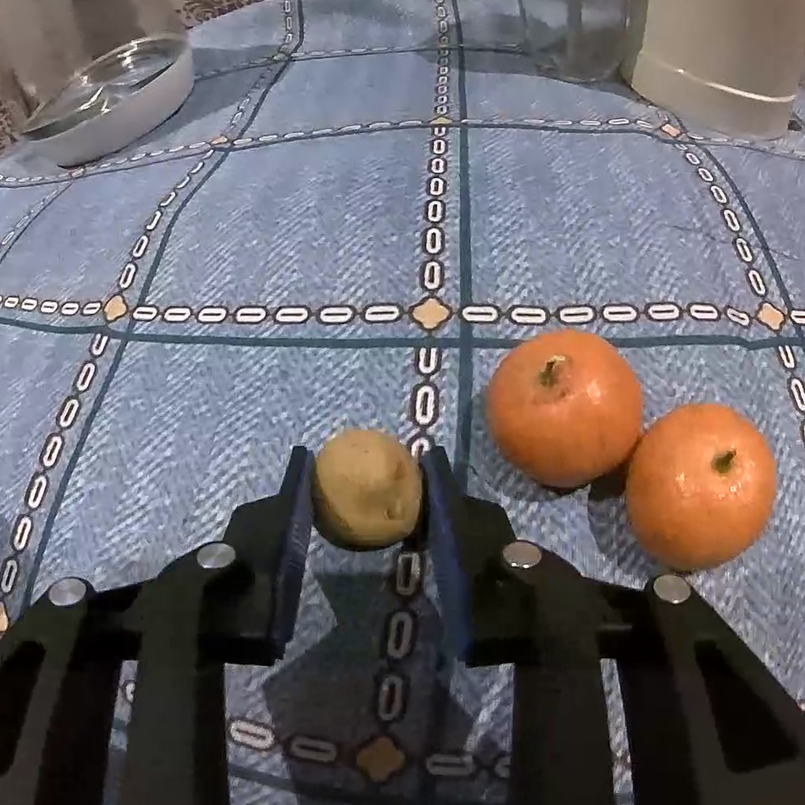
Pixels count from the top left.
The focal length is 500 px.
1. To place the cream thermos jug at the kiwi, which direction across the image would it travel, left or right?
left
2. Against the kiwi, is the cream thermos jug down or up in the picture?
up
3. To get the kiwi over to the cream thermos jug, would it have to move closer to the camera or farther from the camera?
farther
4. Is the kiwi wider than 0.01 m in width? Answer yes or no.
yes
